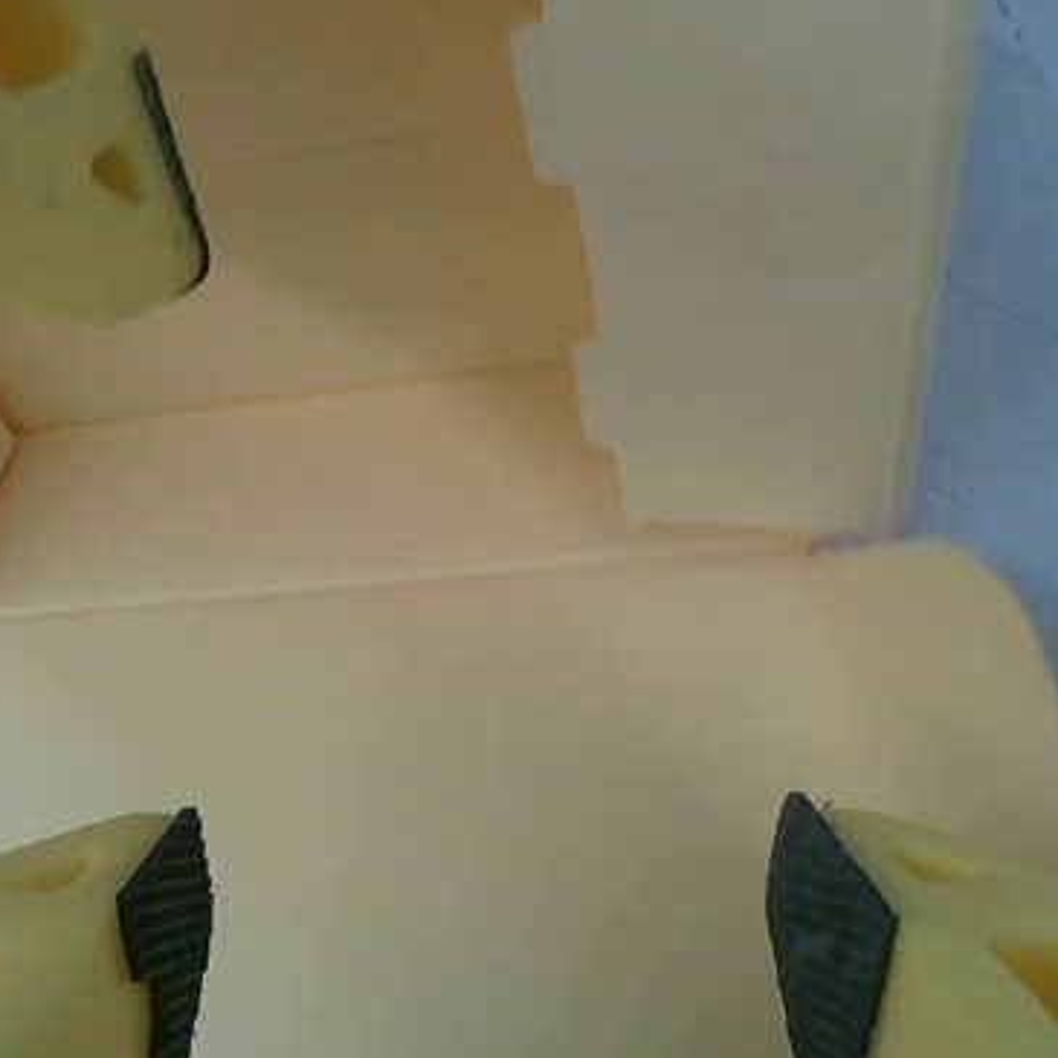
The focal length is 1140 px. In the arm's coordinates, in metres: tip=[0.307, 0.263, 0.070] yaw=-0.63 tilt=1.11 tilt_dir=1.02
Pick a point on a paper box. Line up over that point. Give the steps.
Paper box: pixel (401, 555)
Spot straight below the gripper: (564, 1014)
Error right in the picture: about -0.022 m
Error up in the picture: about 0.068 m
Picture right, in the arm's axes = (cos(yaw), sin(yaw)) = (cos(-0.63), sin(-0.63)) = (0.808, -0.589)
Picture up, in the arm's axes = (-sin(yaw), cos(yaw)) = (0.589, 0.808)
Move = error right * picture right + error up * picture up = -0.022 * (0.808, -0.589) + 0.068 * (0.589, 0.808) = (0.022, 0.068) m
Goal = tip + move = (0.307, 0.263) + (0.022, 0.068) = (0.329, 0.331) m
Distance to move = sqrt(0.022^2 + 0.068^2) = 0.071 m
Lined up already (within 0.02 m)? 0.071 >= 0.02, so no
